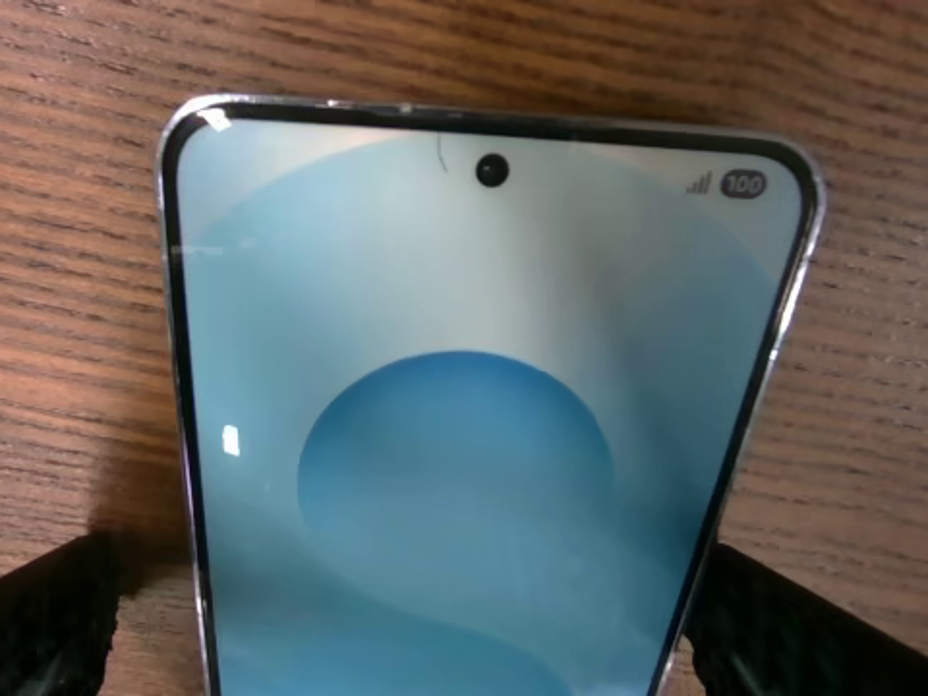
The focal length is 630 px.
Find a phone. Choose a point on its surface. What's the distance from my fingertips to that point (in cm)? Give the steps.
Where the fingertips would meet: at (403, 572), depth ≈ 9.5 cm
Phone: at (482, 290), depth ≈ 7.1 cm
Ahead = object depth − fingertip depth = 7.1 − 9.5 = -2.4 cm
Right of the fingertips ≈ 0.9 cm
Down from the fingertips ≈ -4.0 cm
Total distance = √(ahead² + right² + down²) = √((-2.4)² + 0.9² + (-4.0)²) = 4.8 cm
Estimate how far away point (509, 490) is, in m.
0.08
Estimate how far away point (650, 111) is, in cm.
7.1
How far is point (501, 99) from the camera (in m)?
0.07
